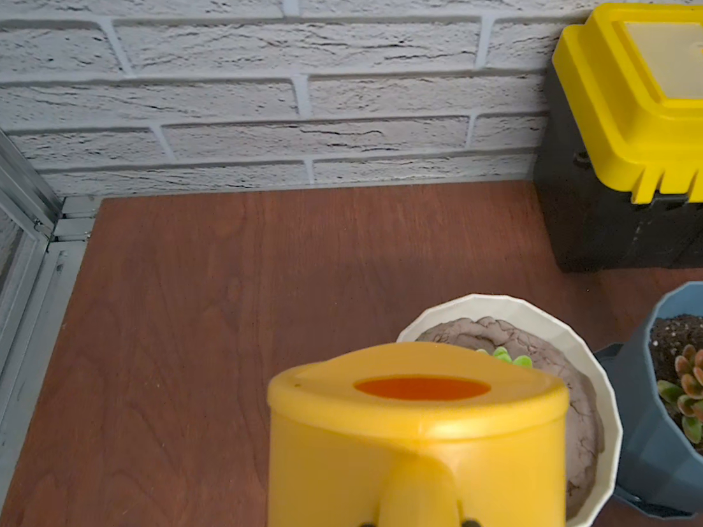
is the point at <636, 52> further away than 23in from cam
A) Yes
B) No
B
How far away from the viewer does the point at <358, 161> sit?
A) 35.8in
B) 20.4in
B
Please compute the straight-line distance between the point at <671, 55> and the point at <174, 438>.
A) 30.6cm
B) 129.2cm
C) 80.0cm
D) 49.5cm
D
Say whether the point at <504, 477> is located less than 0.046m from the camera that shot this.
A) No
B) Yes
A
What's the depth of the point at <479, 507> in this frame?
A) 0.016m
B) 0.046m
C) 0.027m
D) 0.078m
D
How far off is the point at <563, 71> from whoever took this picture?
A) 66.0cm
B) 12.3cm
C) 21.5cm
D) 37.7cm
D
